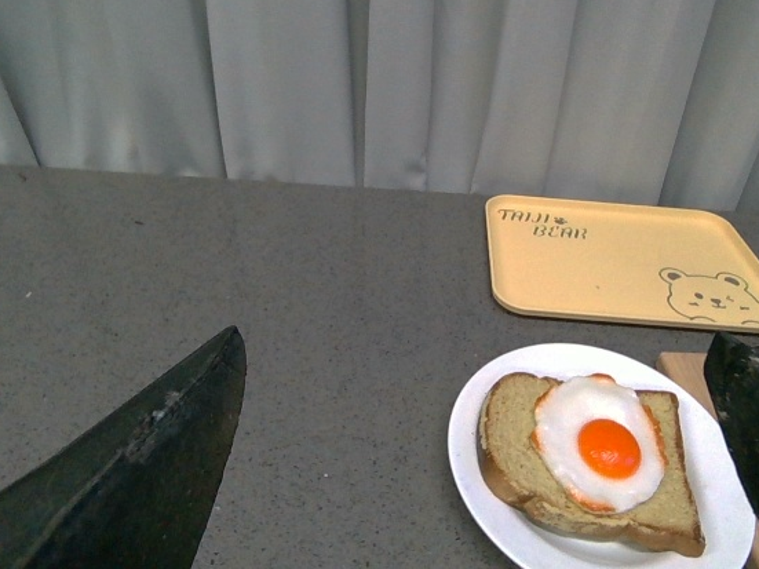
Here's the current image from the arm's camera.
[request] Please tell me how far I should go up or down in the gripper's frame to center on the plate at pixel (x=533, y=547).
[reply] Down by 25.3cm
[request] Figure out whether the plate at pixel (x=533, y=547) lies left or right of the hand.
[reply] Right
[request] How much more must the gripper move forward for its fingers to be level with the plate at pixel (x=533, y=547)?
[reply] 11.4cm
